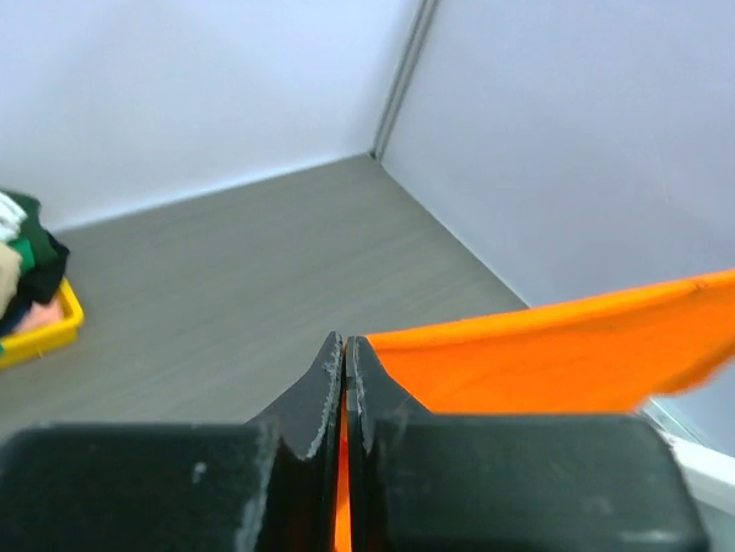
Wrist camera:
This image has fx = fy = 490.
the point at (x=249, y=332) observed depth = 75.7 centimetres
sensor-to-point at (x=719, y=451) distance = 86.2 centimetres
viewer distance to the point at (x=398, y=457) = 3.6 centimetres
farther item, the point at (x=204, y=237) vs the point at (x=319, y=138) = The point at (x=319, y=138)
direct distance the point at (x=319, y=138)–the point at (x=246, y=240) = 32.2 centimetres
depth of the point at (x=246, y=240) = 88.4 centimetres
